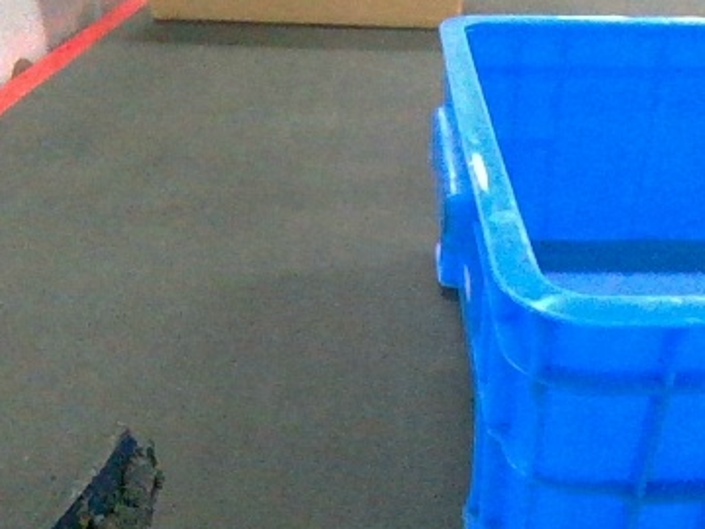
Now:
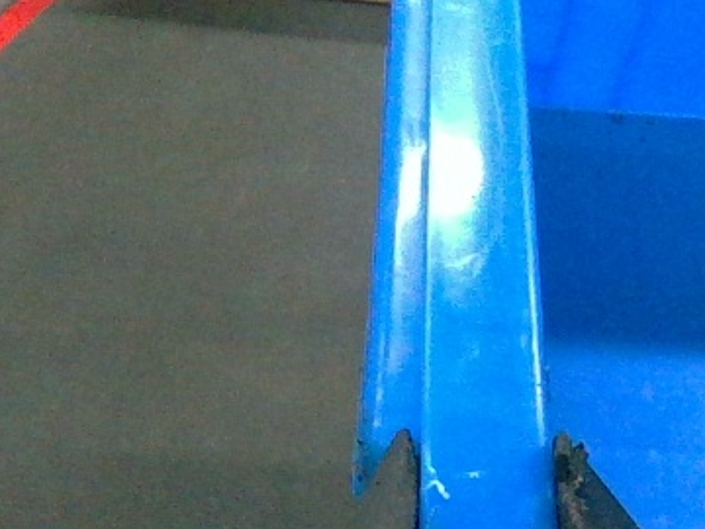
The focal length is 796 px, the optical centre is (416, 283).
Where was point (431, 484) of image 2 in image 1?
moved
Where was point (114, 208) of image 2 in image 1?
[184, 143]
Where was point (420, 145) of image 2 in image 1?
moved
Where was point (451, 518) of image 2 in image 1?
moved
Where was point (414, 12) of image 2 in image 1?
moved
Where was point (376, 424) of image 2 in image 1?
moved
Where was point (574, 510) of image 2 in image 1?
on the gripper
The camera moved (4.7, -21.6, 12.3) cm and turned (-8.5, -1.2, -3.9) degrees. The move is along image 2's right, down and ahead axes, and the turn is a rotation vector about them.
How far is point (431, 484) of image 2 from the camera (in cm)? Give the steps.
Same point in image 1: it moved, so can't triangulate
Estimated depth ≈ 8.4 cm
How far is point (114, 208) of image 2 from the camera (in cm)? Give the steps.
Same point in image 1: (184, 143)
Lens distortion: small
With the camera's turn undone = (184, 143) rotated by (8.5, 1.2, 3.9) degrees = (208, 3)
Shift in y = 3 - 208 = -205 px
Pixels from centre = 3 - 283 = -280 px
Depth = (focal length × move down - pixels from centre × move ahead) / shift = (796 × (-21.6) - (-280) × 12.3) / (-205) = (-17193.6 - (-3444)) / (-205) = -13749.6 / (-205) = 67.1 cm
